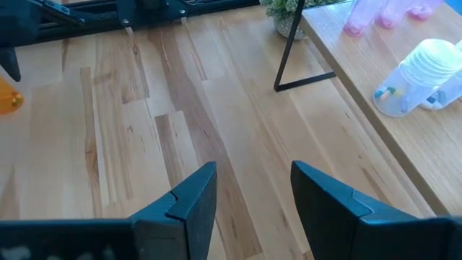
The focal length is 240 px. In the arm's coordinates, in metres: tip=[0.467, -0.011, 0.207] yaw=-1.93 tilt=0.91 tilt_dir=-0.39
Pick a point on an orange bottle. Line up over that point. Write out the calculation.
Orange bottle: pixel (11, 100)
Spot straight below the gripper: (238, 234)
Gap right in the picture ≈ -0.341 m
Gap up in the picture ≈ 0.179 m
Picture right, in the arm's axes = (cos(yaw), sin(yaw)) = (cos(-1.93), sin(-1.93)) = (-0.352, -0.936)
Picture up, in the arm's axes = (-sin(yaw), cos(yaw)) = (0.936, -0.352)
Move = gap right × picture right + gap up × picture up = -0.341 × (-0.352, -0.936) + 0.179 × (0.936, -0.352) = (0.288, 0.256) m
Goal = tip + move = (0.467, -0.011) + (0.288, 0.256) = (0.755, 0.245) m
Distance to move = √(0.288² + 0.256²) = 0.385 m
Lined up before moving (within 0.02 m)? 0.385 ≥ 0.02, so no
